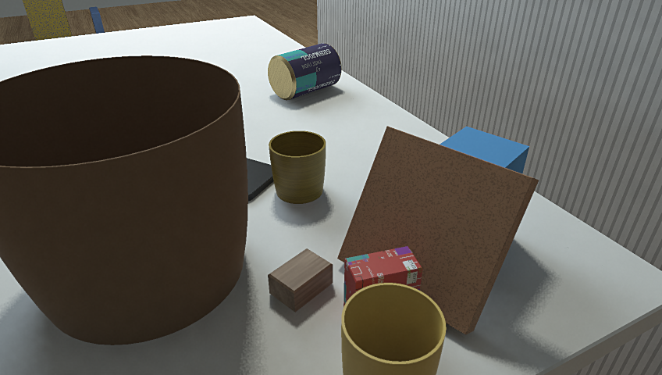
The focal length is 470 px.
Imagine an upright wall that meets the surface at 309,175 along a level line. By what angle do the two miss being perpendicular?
87°
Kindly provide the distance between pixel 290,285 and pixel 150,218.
14 centimetres
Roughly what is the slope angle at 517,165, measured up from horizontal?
90°
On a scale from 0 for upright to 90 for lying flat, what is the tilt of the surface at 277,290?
0°
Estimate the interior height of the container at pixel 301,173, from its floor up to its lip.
6 centimetres
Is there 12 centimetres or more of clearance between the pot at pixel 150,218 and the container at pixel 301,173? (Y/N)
N
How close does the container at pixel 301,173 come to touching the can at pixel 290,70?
22 centimetres
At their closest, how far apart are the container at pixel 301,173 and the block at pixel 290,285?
10 centimetres
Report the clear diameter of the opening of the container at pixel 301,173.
6 centimetres
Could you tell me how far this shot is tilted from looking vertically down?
57°
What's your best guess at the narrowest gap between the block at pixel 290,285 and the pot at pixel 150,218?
3 centimetres
